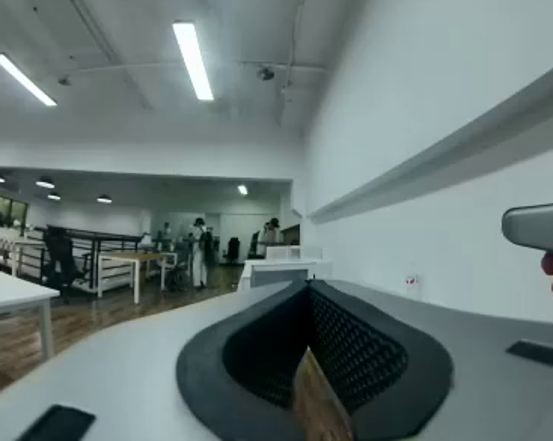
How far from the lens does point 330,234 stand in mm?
2795

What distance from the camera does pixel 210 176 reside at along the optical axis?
363.5cm

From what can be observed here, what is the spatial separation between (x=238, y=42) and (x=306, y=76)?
0.903 meters

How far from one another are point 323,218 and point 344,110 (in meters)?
1.671

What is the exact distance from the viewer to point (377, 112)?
1.190 meters

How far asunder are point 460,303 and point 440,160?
667 millimetres

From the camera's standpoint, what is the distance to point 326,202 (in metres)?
2.389

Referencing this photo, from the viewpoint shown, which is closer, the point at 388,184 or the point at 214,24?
the point at 388,184

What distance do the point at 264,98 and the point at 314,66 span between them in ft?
3.872

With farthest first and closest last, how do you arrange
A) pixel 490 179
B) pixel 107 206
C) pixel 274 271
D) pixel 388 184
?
pixel 107 206 → pixel 388 184 → pixel 274 271 → pixel 490 179

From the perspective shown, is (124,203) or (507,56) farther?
(124,203)

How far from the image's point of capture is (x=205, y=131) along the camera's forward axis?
3665 mm

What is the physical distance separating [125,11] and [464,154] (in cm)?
327.7

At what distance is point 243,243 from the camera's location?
18.664 ft

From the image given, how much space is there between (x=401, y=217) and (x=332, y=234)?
57.51 inches

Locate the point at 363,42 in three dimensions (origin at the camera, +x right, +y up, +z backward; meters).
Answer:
(0.615, 1.268, -1.237)

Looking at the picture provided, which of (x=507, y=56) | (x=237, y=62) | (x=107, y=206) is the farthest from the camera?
(x=107, y=206)

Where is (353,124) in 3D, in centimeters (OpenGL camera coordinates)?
(58.9, 73.4, -157.2)

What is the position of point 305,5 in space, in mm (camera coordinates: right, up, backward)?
(204, 1894, -1444)

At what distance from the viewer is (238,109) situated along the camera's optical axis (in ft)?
11.336

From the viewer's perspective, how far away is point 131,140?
140.43 inches

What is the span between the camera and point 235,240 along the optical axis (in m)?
5.667

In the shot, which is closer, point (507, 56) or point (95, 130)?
point (507, 56)
